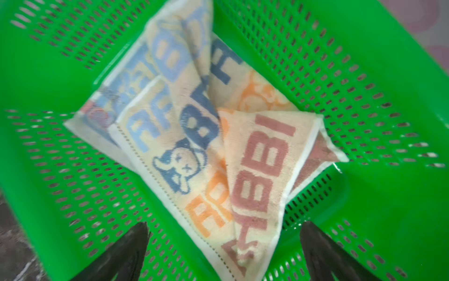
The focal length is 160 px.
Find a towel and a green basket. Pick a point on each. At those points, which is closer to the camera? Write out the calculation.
Towel: pixel (183, 114), depth: about 15.7 cm
Green basket: pixel (332, 51), depth: about 10.5 cm
Compare the depths: 10.5 < 15.7
Closer: green basket
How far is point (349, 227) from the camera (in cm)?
14.9
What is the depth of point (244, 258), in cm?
16.9
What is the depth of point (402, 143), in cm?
10.4
